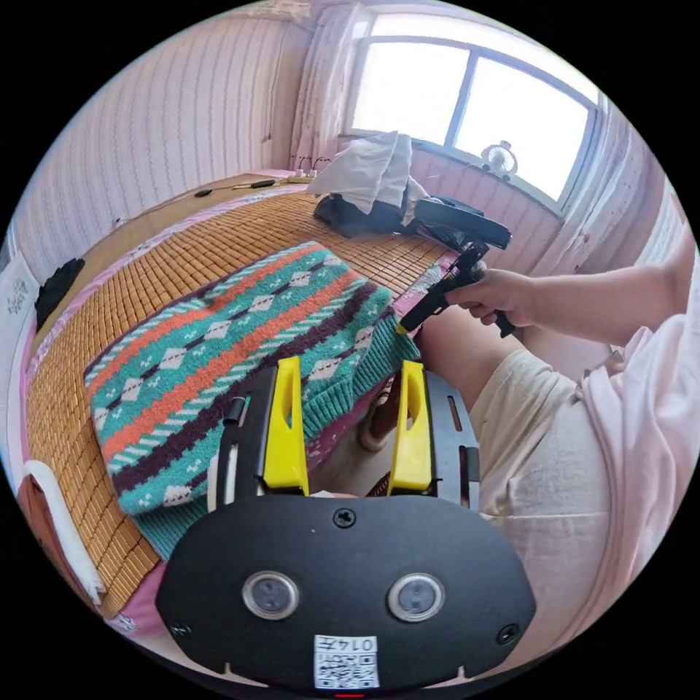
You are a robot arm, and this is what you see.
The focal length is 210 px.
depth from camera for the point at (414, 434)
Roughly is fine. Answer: The point at (414, 434) sits about 3 inches away.
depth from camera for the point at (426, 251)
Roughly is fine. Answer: The point at (426, 251) sits about 22 inches away.
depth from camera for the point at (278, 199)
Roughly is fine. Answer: The point at (278, 199) sits about 28 inches away.
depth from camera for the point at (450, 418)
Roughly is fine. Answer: The point at (450, 418) sits about 3 inches away.
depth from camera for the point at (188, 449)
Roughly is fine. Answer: The point at (188, 449) sits about 7 inches away.
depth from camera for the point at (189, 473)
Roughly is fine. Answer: The point at (189, 473) sits about 6 inches away.
